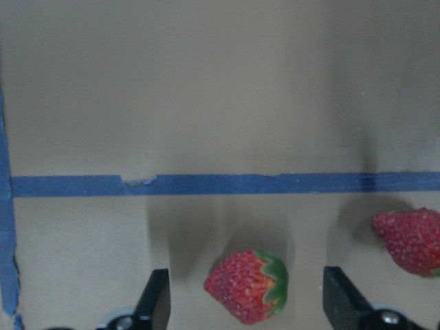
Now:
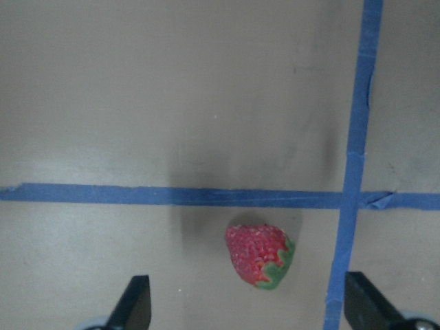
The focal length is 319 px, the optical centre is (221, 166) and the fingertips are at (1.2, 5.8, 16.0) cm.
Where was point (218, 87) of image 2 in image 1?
[365, 61]
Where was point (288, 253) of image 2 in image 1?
out of view
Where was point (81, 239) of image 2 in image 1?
[219, 234]
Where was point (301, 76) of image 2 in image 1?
out of view
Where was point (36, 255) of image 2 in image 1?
[170, 251]
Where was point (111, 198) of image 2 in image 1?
[250, 187]
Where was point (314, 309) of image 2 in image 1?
out of view
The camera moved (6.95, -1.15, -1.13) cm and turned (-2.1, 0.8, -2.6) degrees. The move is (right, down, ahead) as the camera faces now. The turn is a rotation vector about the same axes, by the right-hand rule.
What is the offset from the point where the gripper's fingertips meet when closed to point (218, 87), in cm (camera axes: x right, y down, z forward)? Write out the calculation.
Match in image 1: (365, 61)
Lens distortion: small
With the camera's turn undone = (365, 61) rotated by (2.1, -0.8, 2.6) degrees = (366, 55)
Disparity in x = 366 - 218 = 148 px
Pixels from centre = 366 - 221 = 145 px
Depth = (focal length · move right - pixels from centre · move ahead) / disparity = (319 · 6.95 - 145 · (-1.13)) / 148 = (2217.05 - (-163.85)) / 148 = 2380.9 / 148 = 16.1 cm
Right of the camera = (x - centre x) · depth / focal length = (218 - 221) · 16.1 / 319 = -0.2 cm
Down from the camera = (y - centre y) · depth / focal length = (87 - 166) · 16.1 / 319 = -4.0 cm
From the fingertips = (right, down, depth) - fingertips = (-0.2, -4.0, 16.1) - (1.2, 5.8, 16.0) = (-1.4, -9.8, 0.1) cm
Between the fingers? no
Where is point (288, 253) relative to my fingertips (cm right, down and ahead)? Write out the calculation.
Match in image 1: out of view, so can't triangulate
Depth by eye ≈ 15.3 cm
Right of the camera = (x - centre x) · depth / focal length = (288 - 221) · 15.3 / 319 = 3.2 cm
Down from the camera = (y - centre y) · depth / focal length = (253 - 166) · 15.3 / 319 = 4.2 cm
From the fingertips = (right, down, depth) - fingertips = (3.2, 4.2, 15.3) - (1.2, 5.8, 16.0) = (2.0, -1.6, -0.7) cm
Between the fingers? maybe
